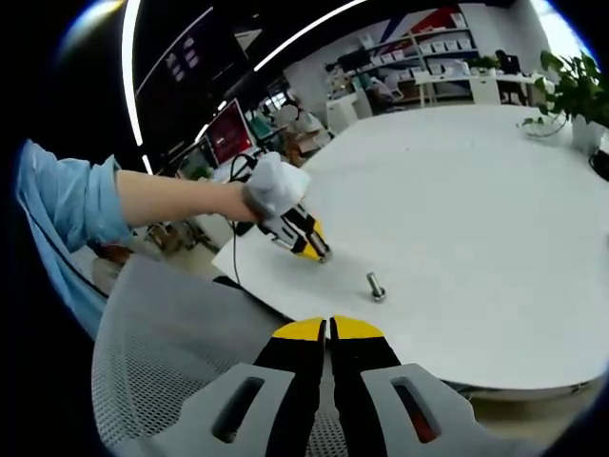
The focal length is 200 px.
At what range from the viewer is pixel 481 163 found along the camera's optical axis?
36.4 centimetres

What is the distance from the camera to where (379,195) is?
0.465 metres

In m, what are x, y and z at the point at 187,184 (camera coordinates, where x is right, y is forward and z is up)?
(-0.193, 0.248, 0.065)

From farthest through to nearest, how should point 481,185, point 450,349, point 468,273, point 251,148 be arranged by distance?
point 251,148 > point 481,185 > point 468,273 > point 450,349

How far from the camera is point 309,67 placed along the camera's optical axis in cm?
365.3

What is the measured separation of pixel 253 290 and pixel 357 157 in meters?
0.566

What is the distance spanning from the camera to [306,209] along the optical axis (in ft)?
1.879

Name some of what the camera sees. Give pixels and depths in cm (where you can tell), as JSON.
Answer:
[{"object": "grey mesh chair", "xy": [181, 352]}, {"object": "stud", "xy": [376, 286], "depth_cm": 25.5}, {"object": "potted plant", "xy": [576, 81]}, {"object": "washer", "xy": [324, 255], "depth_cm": 38.1}]

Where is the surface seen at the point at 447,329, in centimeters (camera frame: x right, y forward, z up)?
(16.0, 18.8, -12.6)

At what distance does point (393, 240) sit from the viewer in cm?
34.2

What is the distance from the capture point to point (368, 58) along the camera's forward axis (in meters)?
2.940

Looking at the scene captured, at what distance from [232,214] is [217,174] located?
71.6 cm

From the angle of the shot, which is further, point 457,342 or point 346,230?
point 346,230

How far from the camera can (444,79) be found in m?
1.726

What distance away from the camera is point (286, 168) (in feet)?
0.824

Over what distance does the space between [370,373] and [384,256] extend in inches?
11.21

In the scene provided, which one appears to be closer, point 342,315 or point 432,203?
point 342,315

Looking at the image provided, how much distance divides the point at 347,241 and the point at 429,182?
0.241m
